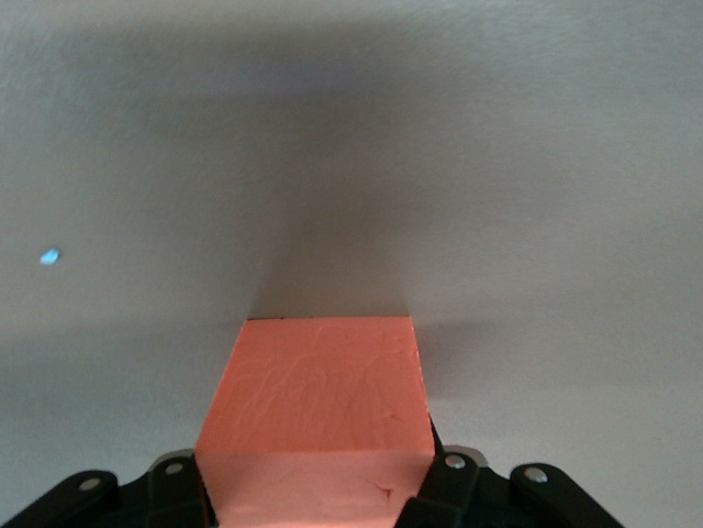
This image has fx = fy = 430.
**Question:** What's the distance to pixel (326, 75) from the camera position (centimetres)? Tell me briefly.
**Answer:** Somewhere near 12.4 centimeters.

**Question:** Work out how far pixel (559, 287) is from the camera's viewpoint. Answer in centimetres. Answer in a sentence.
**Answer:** The camera is 15.4 centimeters from pixel (559, 287).

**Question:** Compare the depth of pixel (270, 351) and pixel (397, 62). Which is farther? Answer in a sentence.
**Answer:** Pixel (270, 351) is further.

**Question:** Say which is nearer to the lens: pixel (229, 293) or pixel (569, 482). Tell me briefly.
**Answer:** Pixel (569, 482), I think.

